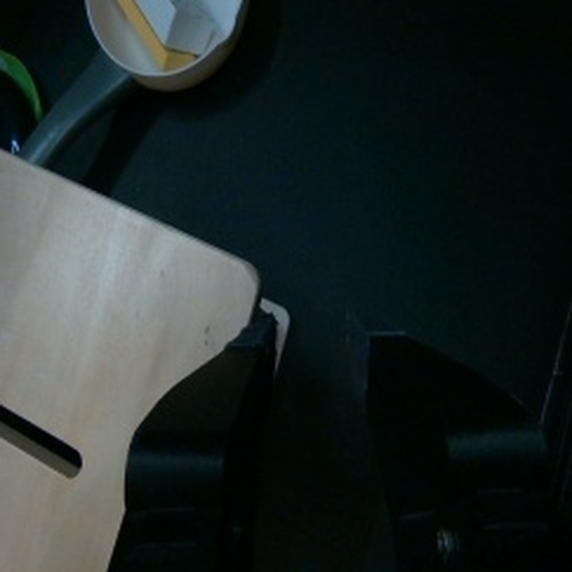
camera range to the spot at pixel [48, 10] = 27.7 centimeters
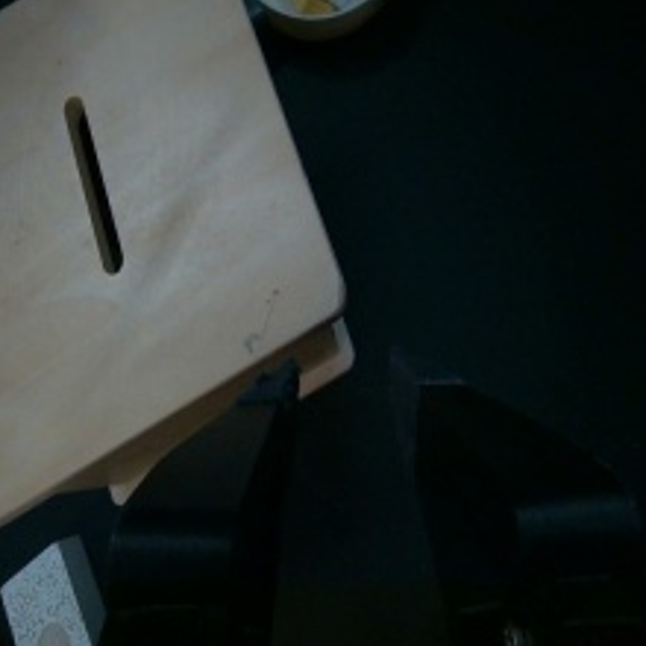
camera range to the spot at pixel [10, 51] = 18.1 centimeters
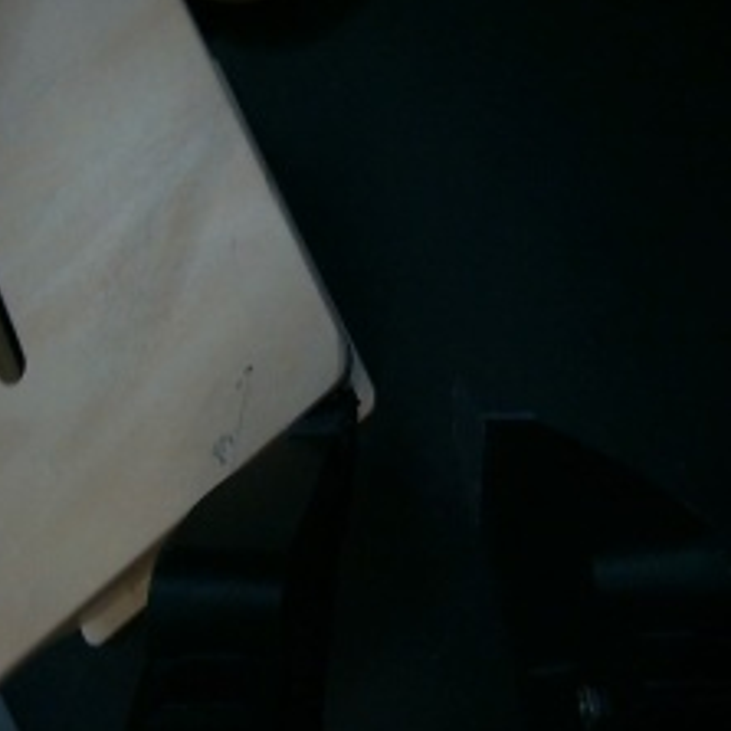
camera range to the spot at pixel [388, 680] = 21.4 centimeters
